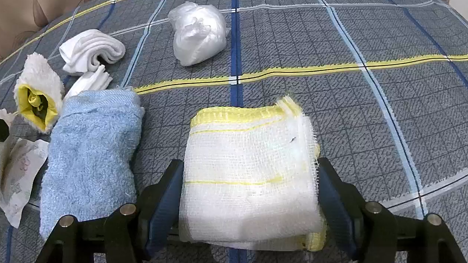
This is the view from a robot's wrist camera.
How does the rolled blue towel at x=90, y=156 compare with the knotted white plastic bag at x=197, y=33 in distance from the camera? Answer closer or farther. closer
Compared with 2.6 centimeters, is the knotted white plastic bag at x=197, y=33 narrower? no
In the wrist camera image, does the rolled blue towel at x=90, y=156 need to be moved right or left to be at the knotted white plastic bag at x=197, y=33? right
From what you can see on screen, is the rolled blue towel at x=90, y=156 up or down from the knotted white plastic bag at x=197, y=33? down
